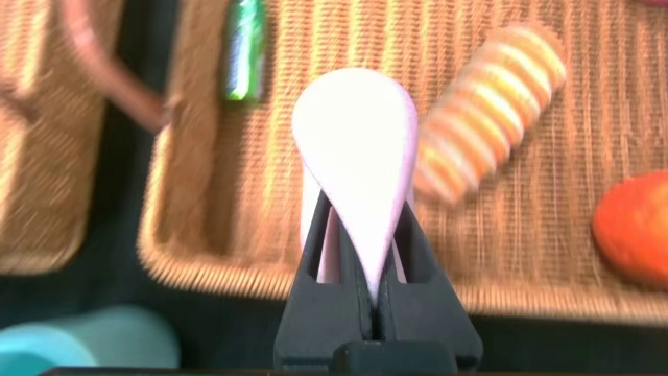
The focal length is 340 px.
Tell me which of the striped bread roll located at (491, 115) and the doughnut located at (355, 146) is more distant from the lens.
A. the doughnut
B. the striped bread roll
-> B.
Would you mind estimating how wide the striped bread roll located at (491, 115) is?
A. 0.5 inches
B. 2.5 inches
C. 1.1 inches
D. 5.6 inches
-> B.
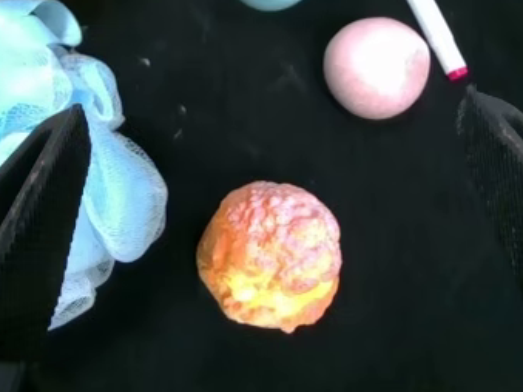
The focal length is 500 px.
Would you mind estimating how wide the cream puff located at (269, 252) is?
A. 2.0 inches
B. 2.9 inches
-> B.
